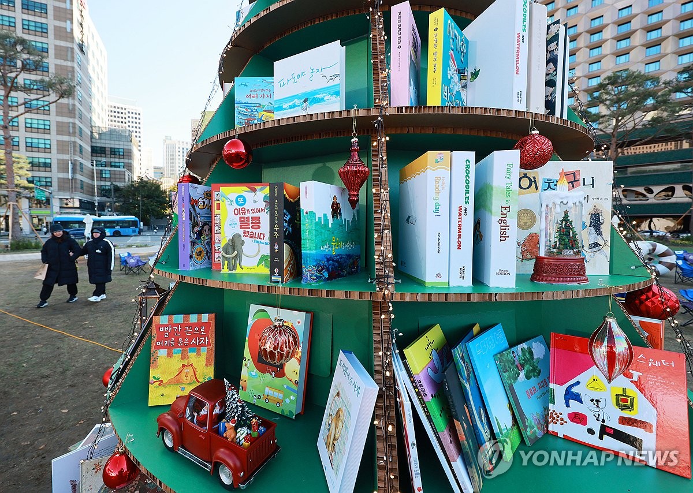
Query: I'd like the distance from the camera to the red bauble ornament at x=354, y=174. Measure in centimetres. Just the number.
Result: 75.4
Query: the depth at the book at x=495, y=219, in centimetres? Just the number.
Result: 72.8
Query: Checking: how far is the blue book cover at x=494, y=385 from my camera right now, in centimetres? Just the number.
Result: 83.2
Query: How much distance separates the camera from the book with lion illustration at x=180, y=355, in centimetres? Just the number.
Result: 102.5
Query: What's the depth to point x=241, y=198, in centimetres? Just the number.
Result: 90.1
